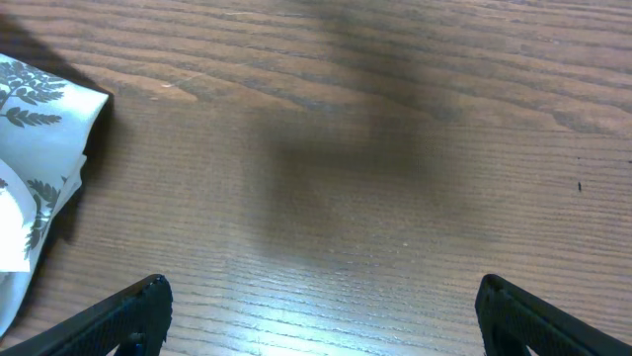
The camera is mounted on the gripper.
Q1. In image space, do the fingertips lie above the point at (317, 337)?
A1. Yes.

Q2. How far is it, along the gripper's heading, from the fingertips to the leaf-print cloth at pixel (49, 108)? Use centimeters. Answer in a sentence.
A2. The along-axis distance from the fingertips to the leaf-print cloth at pixel (49, 108) works out to 12.0 centimeters.

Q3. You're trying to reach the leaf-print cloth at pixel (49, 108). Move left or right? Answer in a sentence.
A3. The leaf-print cloth at pixel (49, 108) lies to the gripper's left.

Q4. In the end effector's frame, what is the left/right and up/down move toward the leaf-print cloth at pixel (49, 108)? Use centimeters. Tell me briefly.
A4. Move 16.2 centimeters left and 2.6 centimeters up.

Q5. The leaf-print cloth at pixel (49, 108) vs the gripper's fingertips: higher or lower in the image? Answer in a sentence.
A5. The leaf-print cloth at pixel (49, 108) is higher in the image.

